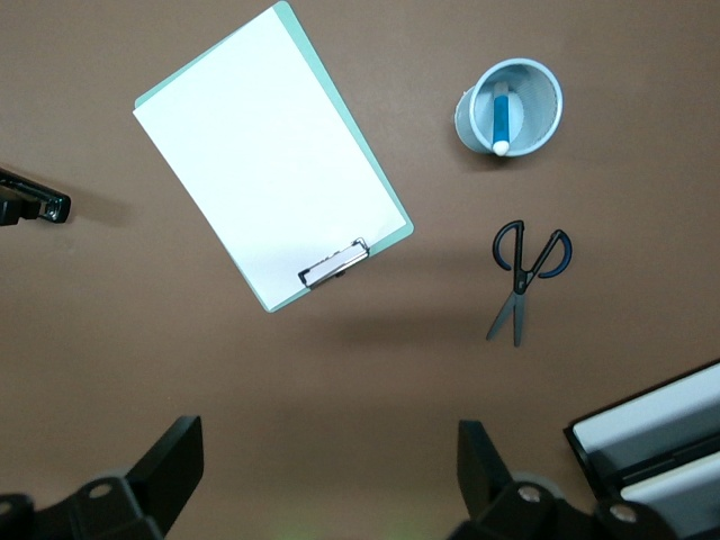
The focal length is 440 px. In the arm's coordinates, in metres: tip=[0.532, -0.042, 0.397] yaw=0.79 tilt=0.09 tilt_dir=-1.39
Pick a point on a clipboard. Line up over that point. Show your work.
Clipboard: at (253, 126)
Where the gripper would land: (366, 260)
Gap right in the image ≈ -0.136 m
Gap up in the image ≈ 0.165 m
Image right, in the arm's axes = (cos(yaw), sin(yaw)) = (cos(0.79), sin(0.79)) = (0.704, 0.710)
Image up, in the arm's axes = (-sin(yaw), cos(yaw)) = (-0.710, 0.704)
Move = gap right · image right + gap up · image up = -0.136 · (0.704, 0.710) + 0.165 · (-0.710, 0.704) = (-0.213, 0.020) m
Goal = tip + move = (0.532, -0.042) + (-0.213, 0.020) = (0.319, -0.022) m
Distance to move = √((-0.213)² + 0.020²) = 0.214 m
Lined up already (within 0.02 m)? 0.214 ≥ 0.02, so no
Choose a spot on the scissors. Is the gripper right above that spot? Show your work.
Scissors: at (521, 276)
Where the gripper would land: (366, 260)
Gap right in the image ≈ 0.196 m
Gap up in the image ≈ -0.019 m
Image right, in the arm's axes = (cos(yaw), sin(yaw)) = (cos(0.79), sin(0.79)) = (0.704, 0.710)
Image up, in the arm's axes = (-sin(yaw), cos(yaw)) = (-0.710, 0.704)
Move = gap right · image right + gap up · image up = 0.196 · (0.704, 0.710) + (-0.019) · (-0.710, 0.704) = (0.151, 0.126) m
Goal = tip + move = (0.532, -0.042) + (0.151, 0.126) = (0.683, 0.084) m
Distance to move = √(0.151² + 0.126²) = 0.197 m
Lined up (within 0.02 m)? 0.197 ≥ 0.02, so no
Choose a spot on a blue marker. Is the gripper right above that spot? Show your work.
Blue marker: at (501, 111)
Where the gripper would land: (366, 260)
Gap right in the image ≈ 0.144 m
Gap up in the image ≈ 0.168 m
Image right, in the arm's axes = (cos(yaw), sin(yaw)) = (cos(0.79), sin(0.79)) = (0.704, 0.710)
Image up, in the arm's axes = (-sin(yaw), cos(yaw)) = (-0.710, 0.704)
Move = gap right · image right + gap up · image up = 0.144 · (0.704, 0.710) + 0.168 · (-0.710, 0.704) = (-0.018, 0.221) m
Goal = tip + move = (0.532, -0.042) + (-0.018, 0.221) = (0.514, 0.179) m
Distance to move = √((-0.018)² + 0.221²) = 0.222 m
Lined up (within 0.02 m)? 0.222 ≥ 0.02, so no
